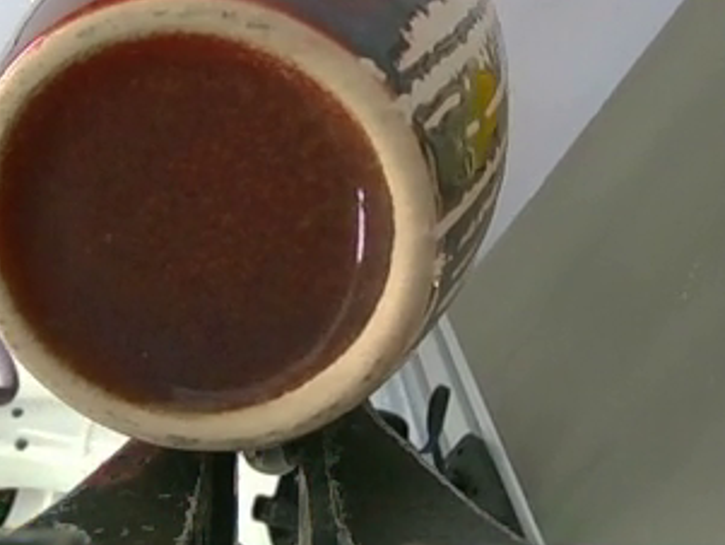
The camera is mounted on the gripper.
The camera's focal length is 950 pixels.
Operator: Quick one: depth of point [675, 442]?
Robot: 50.4 cm.
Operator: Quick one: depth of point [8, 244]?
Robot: 8.6 cm.
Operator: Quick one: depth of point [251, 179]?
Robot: 8.3 cm.
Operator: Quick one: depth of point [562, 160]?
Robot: 73.2 cm.
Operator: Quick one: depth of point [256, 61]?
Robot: 7.9 cm.
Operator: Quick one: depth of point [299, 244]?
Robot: 8.4 cm.
